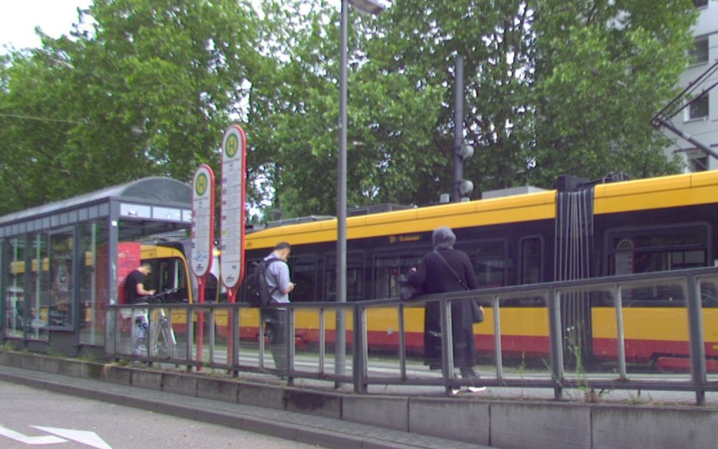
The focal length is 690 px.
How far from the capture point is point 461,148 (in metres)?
28.4

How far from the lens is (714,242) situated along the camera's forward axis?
9.93 m

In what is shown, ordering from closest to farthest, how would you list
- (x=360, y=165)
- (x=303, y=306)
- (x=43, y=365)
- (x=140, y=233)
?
(x=303, y=306) → (x=43, y=365) → (x=140, y=233) → (x=360, y=165)

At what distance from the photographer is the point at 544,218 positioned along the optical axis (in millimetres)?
12360

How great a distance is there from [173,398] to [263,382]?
175cm

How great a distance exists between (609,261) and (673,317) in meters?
1.51

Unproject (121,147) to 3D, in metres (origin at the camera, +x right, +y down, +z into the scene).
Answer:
(-11.41, -3.58, 36.33)

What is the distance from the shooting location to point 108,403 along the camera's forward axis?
10.2 metres

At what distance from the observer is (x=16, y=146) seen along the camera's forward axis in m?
45.2

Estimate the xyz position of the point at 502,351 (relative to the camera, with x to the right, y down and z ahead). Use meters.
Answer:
(1.24, 1.07, 5.79)

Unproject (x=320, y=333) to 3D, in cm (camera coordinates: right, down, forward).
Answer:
(-40, 117, 770)

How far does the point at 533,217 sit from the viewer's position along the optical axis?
41.2 feet

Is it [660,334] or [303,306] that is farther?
[660,334]

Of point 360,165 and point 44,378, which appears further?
point 360,165

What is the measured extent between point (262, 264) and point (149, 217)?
4715 millimetres

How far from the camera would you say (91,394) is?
10783 millimetres

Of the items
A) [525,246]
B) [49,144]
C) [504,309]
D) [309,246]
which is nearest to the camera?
[504,309]

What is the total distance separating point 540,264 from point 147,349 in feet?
22.0

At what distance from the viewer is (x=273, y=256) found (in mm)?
8662

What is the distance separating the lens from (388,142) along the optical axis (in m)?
27.4

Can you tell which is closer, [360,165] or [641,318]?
[641,318]

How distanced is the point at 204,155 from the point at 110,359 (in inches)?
1118

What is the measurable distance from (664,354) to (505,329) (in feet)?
19.0
